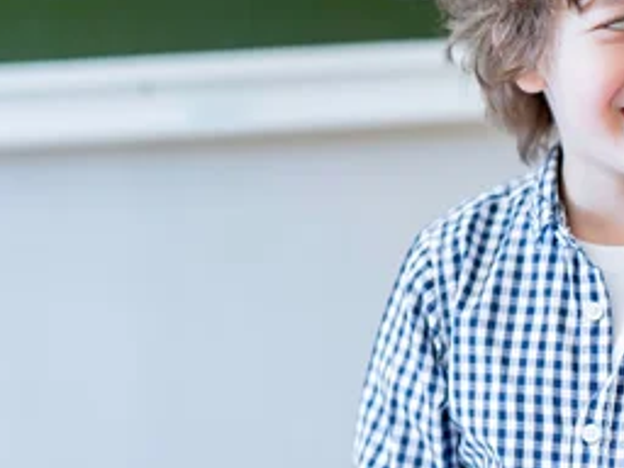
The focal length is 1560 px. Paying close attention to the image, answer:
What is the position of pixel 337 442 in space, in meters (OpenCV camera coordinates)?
(0.04, 0.32, 2.38)

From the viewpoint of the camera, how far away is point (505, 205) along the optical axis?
4.64ft

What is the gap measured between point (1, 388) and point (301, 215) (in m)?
0.51

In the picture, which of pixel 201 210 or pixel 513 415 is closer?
pixel 513 415

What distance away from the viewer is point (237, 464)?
235cm

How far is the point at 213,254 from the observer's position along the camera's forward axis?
2.31 metres

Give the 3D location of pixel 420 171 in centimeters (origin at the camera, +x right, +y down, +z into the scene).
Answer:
(16, -9, 236)

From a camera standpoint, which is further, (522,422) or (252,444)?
(252,444)

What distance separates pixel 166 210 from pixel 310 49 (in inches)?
12.4

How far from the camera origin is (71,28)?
7.18ft

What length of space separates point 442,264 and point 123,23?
96 cm

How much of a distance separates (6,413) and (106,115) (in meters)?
0.46

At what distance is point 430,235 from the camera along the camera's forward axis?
141 cm

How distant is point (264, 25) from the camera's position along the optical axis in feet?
7.37

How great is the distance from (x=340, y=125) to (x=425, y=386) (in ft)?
3.12

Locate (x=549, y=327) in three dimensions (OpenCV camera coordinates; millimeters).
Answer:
(201, 79, 1326)

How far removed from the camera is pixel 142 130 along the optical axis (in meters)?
2.21

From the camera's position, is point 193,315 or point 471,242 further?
point 193,315

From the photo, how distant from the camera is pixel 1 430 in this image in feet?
7.47

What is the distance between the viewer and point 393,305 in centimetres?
141

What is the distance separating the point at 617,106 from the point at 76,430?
4.10 feet
